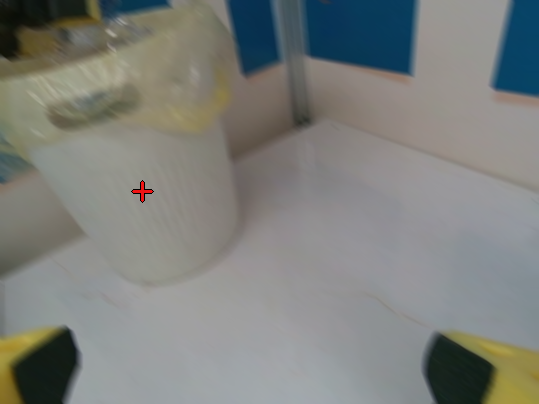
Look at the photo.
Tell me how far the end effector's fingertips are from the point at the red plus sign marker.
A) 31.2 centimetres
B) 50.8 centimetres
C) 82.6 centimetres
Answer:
A)
